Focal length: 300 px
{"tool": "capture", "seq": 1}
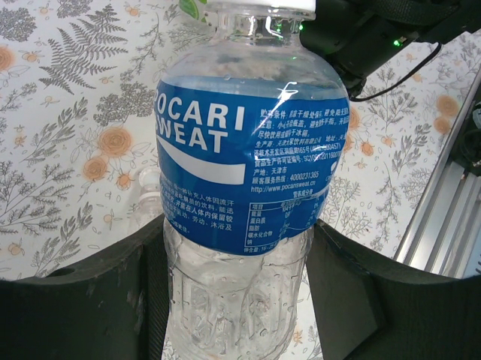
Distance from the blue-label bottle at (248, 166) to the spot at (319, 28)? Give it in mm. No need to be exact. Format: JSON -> {"estimate_mm": 173}
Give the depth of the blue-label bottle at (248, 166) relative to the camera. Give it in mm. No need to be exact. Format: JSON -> {"estimate_mm": 76}
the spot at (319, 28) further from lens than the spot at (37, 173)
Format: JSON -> {"estimate": false}
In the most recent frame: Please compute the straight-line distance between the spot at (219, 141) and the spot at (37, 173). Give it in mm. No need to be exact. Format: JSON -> {"estimate_mm": 360}
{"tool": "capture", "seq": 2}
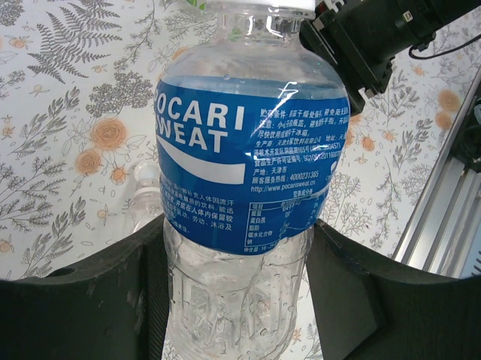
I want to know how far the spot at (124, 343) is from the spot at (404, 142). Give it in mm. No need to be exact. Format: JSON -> {"estimate_mm": 451}
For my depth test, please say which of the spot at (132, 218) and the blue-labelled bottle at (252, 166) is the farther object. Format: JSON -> {"estimate": "spot at (132, 218)"}
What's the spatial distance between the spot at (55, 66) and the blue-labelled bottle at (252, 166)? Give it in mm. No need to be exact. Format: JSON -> {"estimate_mm": 400}
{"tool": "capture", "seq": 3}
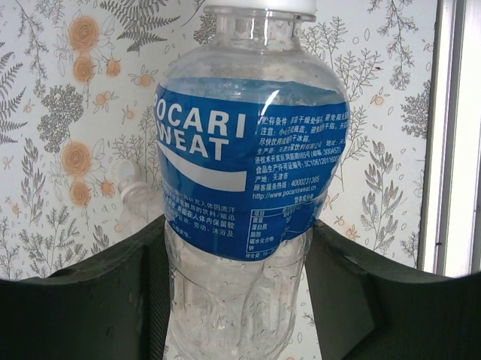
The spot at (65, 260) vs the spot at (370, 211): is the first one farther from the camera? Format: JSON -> {"estimate": true}
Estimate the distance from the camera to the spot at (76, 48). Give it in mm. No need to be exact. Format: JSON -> {"estimate_mm": 344}
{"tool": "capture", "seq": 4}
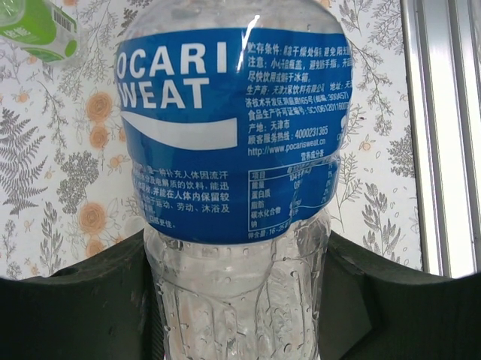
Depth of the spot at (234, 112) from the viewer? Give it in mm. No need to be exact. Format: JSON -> {"estimate_mm": 60}
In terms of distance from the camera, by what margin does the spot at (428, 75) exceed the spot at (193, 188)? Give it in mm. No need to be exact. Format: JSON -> {"estimate_mm": 235}
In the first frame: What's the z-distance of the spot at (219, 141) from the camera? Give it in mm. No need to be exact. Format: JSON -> {"estimate_mm": 74}
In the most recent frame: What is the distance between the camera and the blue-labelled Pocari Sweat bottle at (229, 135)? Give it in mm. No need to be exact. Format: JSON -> {"estimate_mm": 62}
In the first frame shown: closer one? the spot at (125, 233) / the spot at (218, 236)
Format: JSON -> {"estimate": "spot at (218, 236)"}
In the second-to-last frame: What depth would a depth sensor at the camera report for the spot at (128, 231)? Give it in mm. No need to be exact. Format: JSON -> {"estimate_mm": 342}
